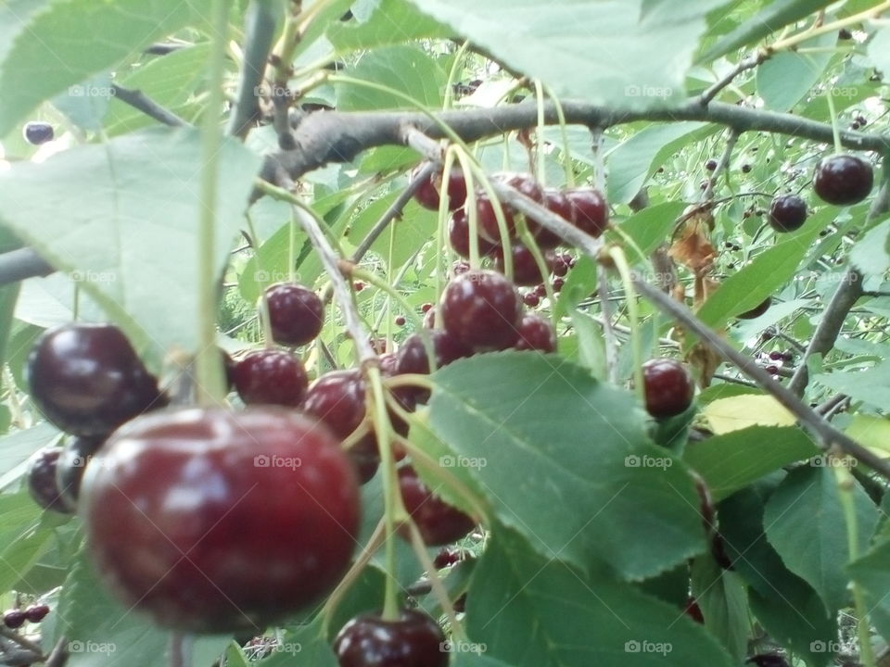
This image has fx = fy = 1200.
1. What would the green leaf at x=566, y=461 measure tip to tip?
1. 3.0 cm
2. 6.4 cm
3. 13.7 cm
2
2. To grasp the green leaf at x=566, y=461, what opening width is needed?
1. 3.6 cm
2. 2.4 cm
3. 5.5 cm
1
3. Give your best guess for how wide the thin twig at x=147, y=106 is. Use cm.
0.4 cm
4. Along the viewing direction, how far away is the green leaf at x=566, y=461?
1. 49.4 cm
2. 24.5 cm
2
